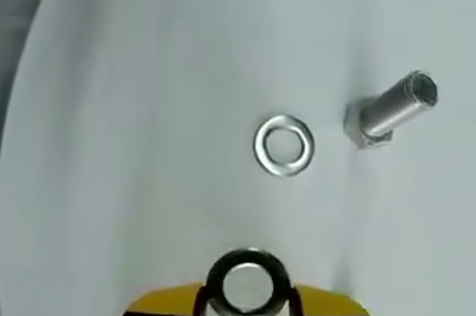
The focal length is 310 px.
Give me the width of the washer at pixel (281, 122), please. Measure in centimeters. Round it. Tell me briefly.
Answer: Somewhere near 4 centimeters.
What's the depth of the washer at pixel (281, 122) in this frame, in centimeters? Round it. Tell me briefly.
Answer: 18 centimeters or so.
